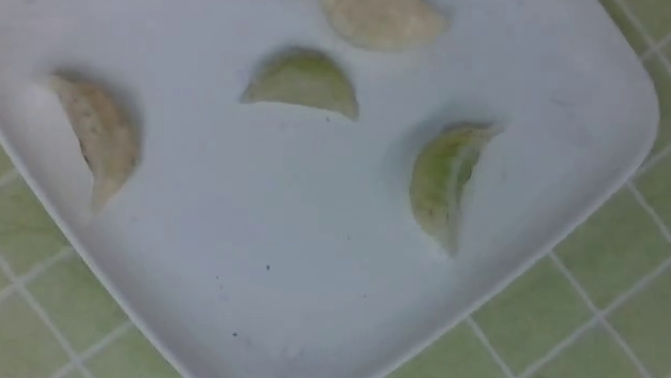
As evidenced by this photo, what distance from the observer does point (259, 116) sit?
40.6cm

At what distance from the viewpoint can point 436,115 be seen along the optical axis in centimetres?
41.7

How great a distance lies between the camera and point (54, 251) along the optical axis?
15.31 inches

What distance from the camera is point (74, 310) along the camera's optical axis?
0.387 m

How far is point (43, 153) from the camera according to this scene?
0.386m

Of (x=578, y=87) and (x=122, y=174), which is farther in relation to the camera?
(x=578, y=87)

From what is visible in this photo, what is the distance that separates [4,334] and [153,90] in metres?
0.116

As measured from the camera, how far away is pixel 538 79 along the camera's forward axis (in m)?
0.426

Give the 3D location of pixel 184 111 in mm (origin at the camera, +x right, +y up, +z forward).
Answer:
(-63, 32, 402)

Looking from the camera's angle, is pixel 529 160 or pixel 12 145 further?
pixel 529 160

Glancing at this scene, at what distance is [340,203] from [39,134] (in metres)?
0.126

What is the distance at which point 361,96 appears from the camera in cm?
41.4

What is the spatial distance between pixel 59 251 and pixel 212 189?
6.7 centimetres

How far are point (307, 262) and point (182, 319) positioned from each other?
5.7 centimetres

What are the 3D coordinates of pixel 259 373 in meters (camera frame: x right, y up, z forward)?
(-0.031, -0.075, 0.388)

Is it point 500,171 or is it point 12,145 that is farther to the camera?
point 500,171

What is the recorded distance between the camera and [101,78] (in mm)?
398

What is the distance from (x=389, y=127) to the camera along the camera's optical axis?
1.357 feet

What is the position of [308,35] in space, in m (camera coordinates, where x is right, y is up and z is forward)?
(-0.011, 0.065, 0.414)

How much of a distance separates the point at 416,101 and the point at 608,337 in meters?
0.132

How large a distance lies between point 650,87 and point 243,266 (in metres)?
0.185
